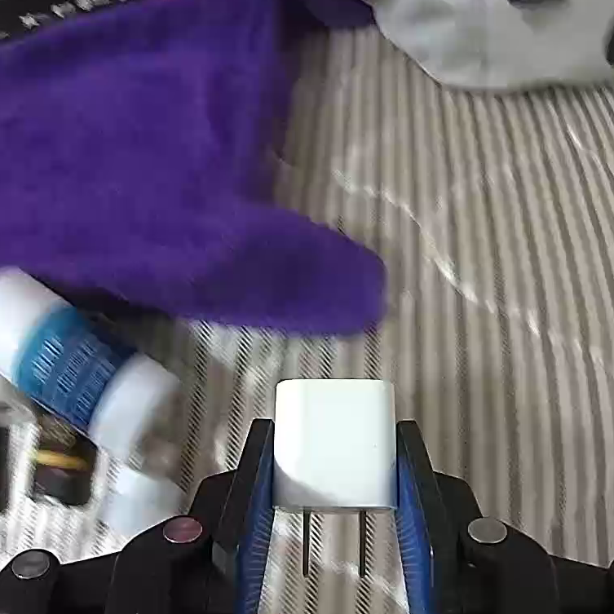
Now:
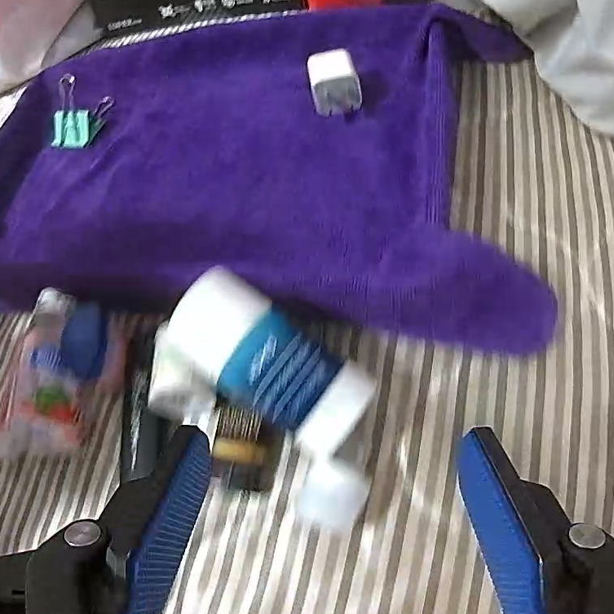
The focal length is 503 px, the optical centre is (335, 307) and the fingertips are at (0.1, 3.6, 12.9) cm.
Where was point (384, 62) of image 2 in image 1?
[218, 41]
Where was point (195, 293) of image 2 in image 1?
out of view
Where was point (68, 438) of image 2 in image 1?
out of view
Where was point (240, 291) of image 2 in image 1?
[24, 290]
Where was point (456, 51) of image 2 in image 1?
[293, 22]
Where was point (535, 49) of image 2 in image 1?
[375, 6]
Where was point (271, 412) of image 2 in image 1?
[64, 415]
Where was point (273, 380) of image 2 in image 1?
[61, 379]
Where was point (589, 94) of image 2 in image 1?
[432, 45]
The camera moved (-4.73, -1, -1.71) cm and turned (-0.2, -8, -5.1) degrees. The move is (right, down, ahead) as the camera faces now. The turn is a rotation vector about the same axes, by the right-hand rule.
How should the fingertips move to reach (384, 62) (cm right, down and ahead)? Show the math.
Match in image 1: (218, 41)
Lens distortion: too large to triangulate
Depth by eye ≈ 29.2 cm
Right of the camera ≈ 3.1 cm
Down from the camera ≈ -15.6 cm
From the fingertips = (right, down, depth) − fingertips = (3.1, -15.6, 29.2) − (0.1, 3.6, 12.9) = (3.0, -19.2, 16.3) cm
Between the fingers? no
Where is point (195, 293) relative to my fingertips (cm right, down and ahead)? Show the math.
Match in image 1: out of view, so can't triangulate
Depth by eye ≈ 17.7 cm
Right of the camera ≈ -5.1 cm
Down from the camera ≈ -0.5 cm
From the fingertips = (right, down, depth) − fingertips = (-5.1, -0.5, 17.7) − (0.1, 3.6, 12.9) = (-5.2, -4.1, 4.8) cm
Between the fingers? no
